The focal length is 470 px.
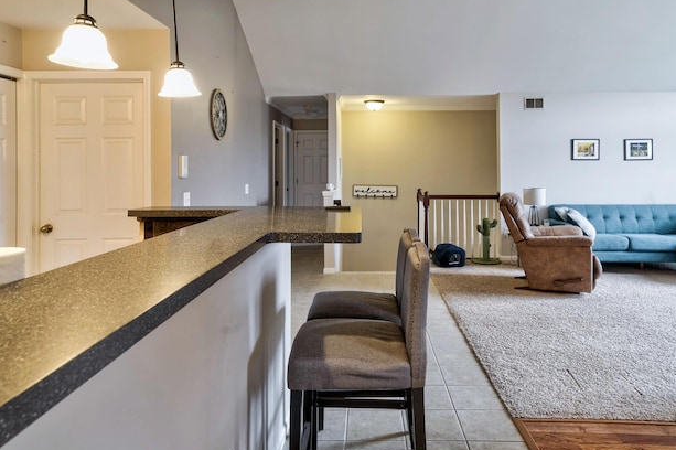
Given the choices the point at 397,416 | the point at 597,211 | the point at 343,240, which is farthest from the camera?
the point at 597,211

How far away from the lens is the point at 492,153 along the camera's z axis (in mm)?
7876

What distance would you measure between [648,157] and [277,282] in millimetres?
6564

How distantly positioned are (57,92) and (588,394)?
3.84m

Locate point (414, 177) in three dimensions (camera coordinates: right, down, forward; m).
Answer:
(1.28, -0.81, 7.91)

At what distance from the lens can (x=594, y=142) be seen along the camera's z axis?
21.8ft

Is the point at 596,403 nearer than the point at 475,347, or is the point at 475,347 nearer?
the point at 596,403

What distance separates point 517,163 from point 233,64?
162 inches

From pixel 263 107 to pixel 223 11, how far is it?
1992mm

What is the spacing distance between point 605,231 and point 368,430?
5250 mm

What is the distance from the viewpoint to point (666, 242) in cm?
568

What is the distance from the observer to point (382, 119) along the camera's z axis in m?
7.87

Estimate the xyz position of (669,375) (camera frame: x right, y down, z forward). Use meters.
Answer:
(2.00, 0.91, 2.84)

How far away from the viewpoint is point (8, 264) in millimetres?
856

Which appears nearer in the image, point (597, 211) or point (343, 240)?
point (343, 240)

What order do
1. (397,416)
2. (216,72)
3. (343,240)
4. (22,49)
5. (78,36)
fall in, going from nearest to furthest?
(343,240) < (78,36) < (397,416) < (22,49) < (216,72)

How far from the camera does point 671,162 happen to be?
6.62 m

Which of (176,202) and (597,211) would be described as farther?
(597,211)

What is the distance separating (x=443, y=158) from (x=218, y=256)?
713cm

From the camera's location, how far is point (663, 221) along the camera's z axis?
20.6 feet

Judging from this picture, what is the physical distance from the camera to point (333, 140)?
6.27 m

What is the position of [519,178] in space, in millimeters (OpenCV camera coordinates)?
(2582, -666, 6675)

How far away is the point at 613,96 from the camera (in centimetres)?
660
